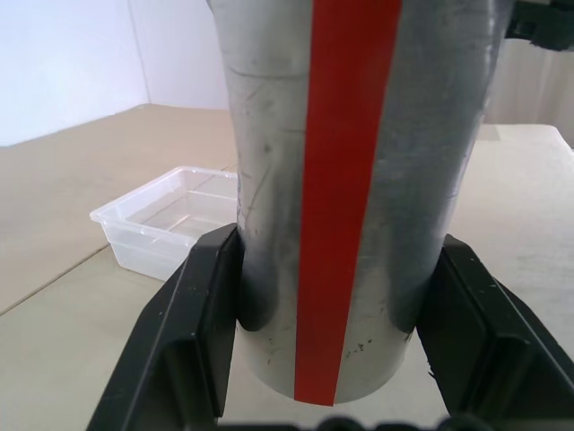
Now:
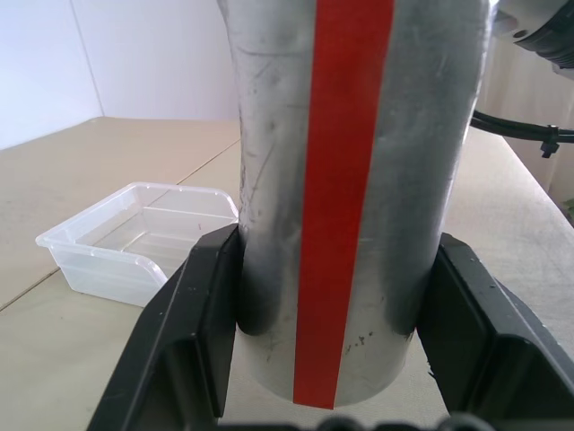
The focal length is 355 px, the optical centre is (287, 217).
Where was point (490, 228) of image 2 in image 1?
[545, 233]
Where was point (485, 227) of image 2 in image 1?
[540, 232]
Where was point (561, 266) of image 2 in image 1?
out of view
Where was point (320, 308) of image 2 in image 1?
moved
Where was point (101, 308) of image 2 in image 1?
[146, 285]
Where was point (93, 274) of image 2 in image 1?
[141, 251]
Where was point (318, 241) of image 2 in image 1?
moved
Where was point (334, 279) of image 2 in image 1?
moved
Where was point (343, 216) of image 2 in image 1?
moved
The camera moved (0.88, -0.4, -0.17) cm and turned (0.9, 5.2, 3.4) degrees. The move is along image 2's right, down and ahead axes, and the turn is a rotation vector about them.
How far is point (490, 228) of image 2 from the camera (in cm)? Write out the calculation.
In image 1: (545, 233)
Lens distortion: small
Corrected for the turn = (545, 233) rotated by (-0.9, -5.2, -3.4) degrees = (499, 224)
Parallax in x = 499 - 490 = 9 px, too small to triangulate
Estimated depth ≈ 29.7 cm
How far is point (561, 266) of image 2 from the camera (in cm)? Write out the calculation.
In image 1: out of view, so can't triangulate
Estimated depth ≈ 24.7 cm
